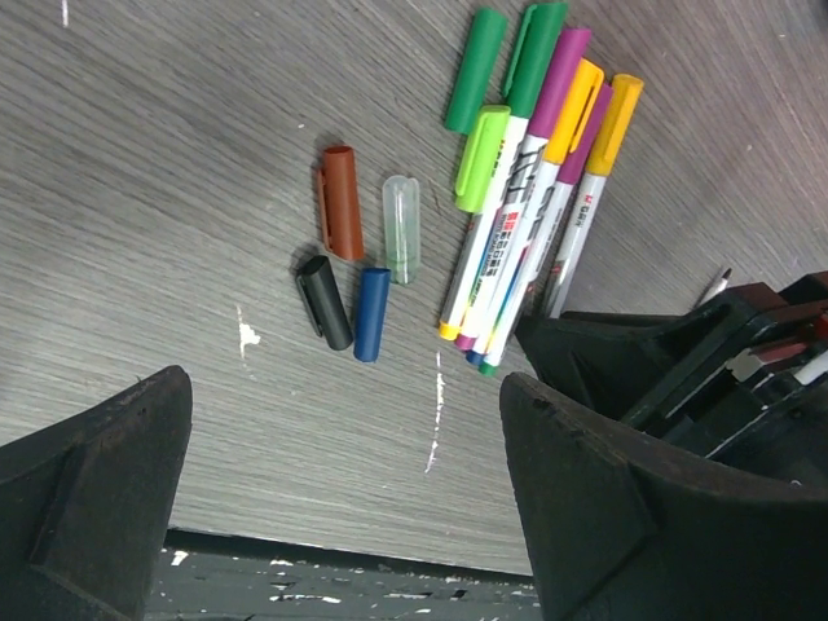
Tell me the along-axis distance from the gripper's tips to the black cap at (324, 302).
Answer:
About 6.1 cm
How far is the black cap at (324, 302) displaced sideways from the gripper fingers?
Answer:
0.9 cm to the left
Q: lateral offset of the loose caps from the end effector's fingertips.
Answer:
0.1 cm to the left
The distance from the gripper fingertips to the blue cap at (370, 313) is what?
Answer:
About 8.0 cm
